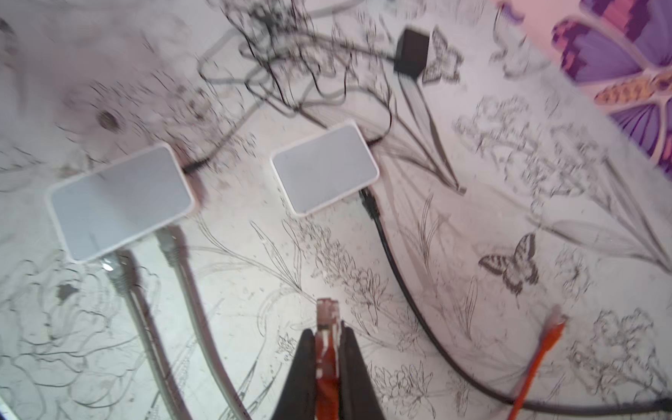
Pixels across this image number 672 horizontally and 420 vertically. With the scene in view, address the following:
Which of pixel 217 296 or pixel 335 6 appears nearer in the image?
pixel 217 296

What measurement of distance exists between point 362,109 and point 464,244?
0.635 ft

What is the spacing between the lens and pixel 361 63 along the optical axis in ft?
1.07

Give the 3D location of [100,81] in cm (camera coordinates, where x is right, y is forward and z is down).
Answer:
(-24.6, 25.2, -12.6)

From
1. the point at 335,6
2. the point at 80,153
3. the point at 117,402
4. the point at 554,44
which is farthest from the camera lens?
the point at 554,44

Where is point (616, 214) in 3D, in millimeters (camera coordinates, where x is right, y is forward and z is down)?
(388, 374, 4)

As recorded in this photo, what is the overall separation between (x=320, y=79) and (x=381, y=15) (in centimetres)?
13.8

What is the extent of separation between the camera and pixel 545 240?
1.111ft

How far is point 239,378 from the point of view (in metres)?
0.23

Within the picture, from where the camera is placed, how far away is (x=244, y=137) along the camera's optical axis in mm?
275

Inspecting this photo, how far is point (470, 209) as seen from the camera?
1.058 ft

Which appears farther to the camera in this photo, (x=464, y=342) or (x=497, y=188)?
(x=497, y=188)

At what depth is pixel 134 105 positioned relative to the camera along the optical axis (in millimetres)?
255

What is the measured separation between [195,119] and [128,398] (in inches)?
9.67

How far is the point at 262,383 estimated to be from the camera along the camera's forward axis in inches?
9.36

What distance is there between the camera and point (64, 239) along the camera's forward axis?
0.20m

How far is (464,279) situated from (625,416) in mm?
232
